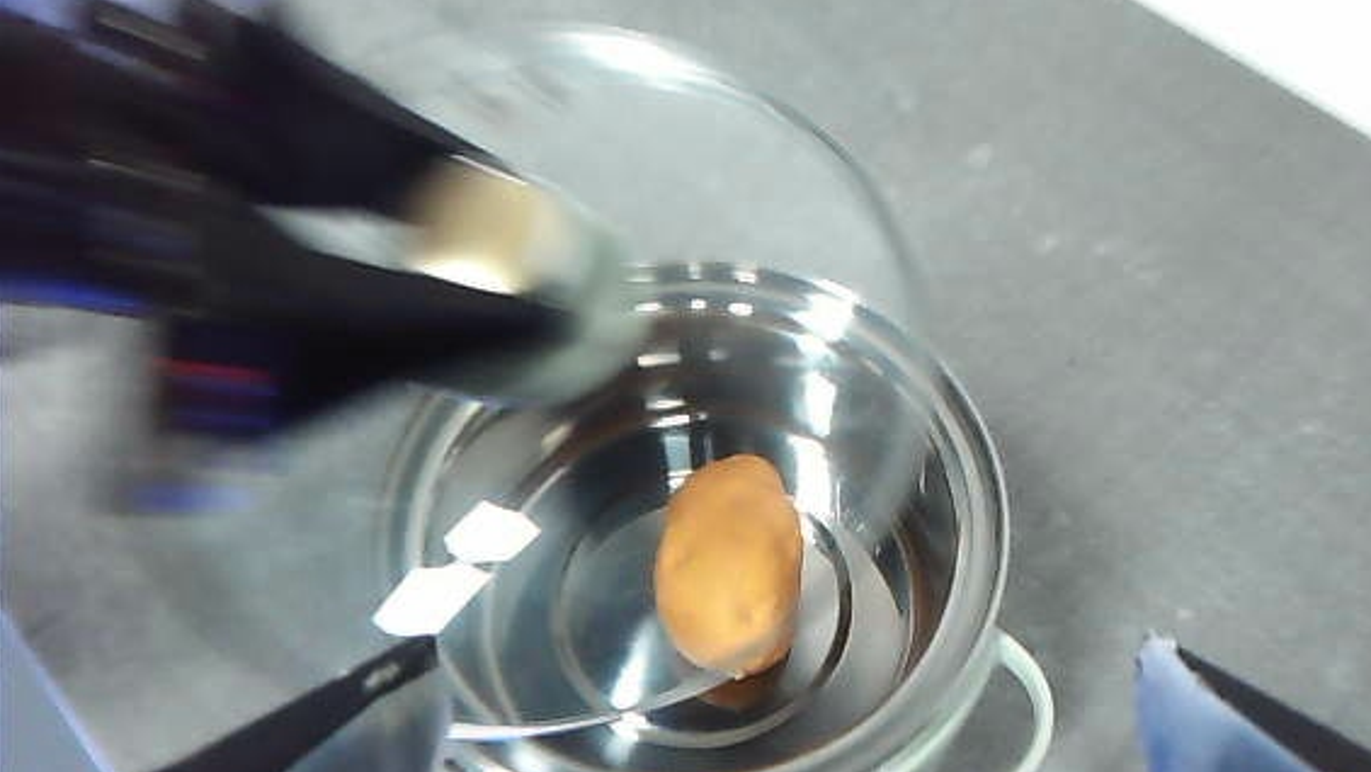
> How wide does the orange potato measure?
5.8 cm
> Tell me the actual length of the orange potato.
9.0 cm
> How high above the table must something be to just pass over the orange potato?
10.8 cm
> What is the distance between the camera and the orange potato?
43.0 cm
